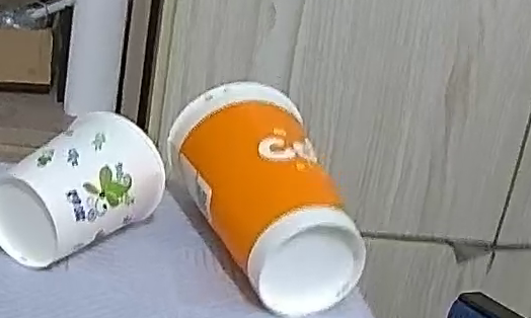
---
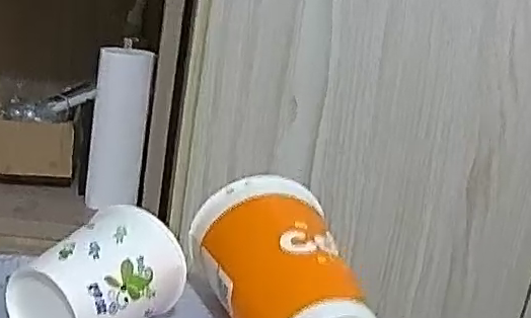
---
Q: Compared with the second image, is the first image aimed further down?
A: Yes.
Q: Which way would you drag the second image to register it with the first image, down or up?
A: Up.
